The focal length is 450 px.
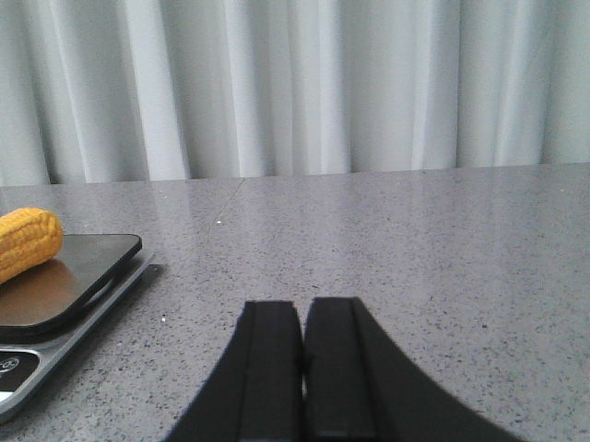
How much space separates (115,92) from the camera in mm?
734

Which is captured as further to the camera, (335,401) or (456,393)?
(456,393)

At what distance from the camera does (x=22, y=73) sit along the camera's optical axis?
71.6 cm

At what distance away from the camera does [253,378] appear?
0.08m

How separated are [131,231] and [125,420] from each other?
0.30 meters

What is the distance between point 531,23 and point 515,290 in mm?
437

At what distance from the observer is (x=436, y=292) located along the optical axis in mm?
347

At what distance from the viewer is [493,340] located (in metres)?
0.29

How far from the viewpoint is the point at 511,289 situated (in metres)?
0.34

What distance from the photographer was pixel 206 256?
438 millimetres

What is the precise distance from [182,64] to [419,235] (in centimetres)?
46.9

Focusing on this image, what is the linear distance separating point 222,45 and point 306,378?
68.4cm

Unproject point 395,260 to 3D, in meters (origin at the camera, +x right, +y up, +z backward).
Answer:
(0.092, -0.044, -0.403)

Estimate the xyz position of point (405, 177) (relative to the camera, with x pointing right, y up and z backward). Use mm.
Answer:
(165, 48, -664)

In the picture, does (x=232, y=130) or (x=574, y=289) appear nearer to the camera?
(x=574, y=289)

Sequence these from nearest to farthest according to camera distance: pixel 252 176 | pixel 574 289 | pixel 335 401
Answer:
pixel 335 401 < pixel 574 289 < pixel 252 176

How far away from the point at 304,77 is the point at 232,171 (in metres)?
0.19

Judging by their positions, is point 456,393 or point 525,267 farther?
point 525,267

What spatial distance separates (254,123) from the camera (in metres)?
0.71

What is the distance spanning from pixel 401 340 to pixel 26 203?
58.8 centimetres

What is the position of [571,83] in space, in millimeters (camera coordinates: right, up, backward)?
(398, 181, -654)

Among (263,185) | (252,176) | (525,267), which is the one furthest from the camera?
(252,176)

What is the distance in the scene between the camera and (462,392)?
0.25m
